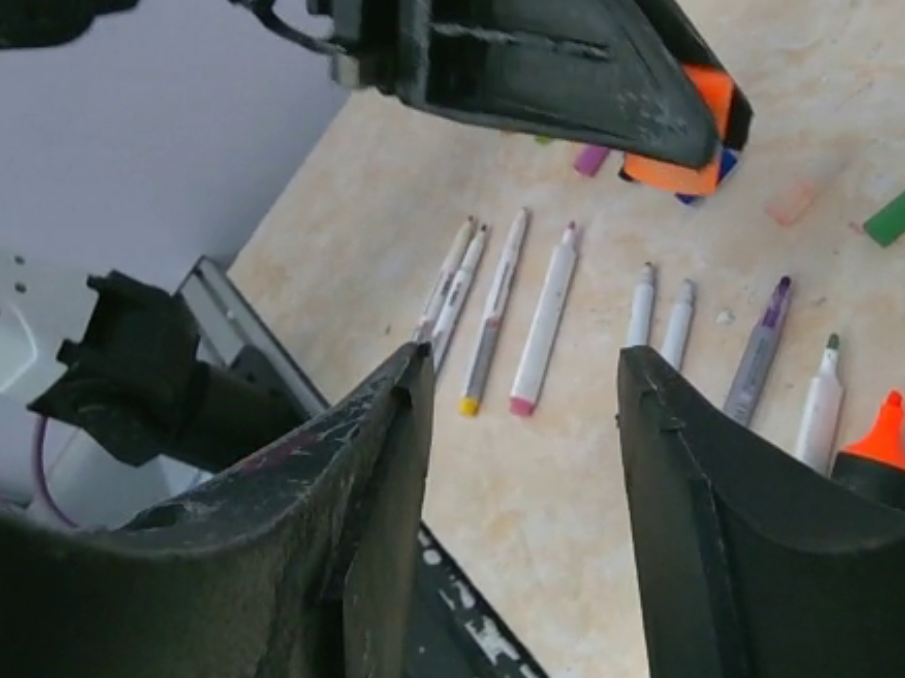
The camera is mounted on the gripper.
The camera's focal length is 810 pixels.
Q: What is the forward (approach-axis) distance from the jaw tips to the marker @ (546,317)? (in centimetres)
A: 16.4
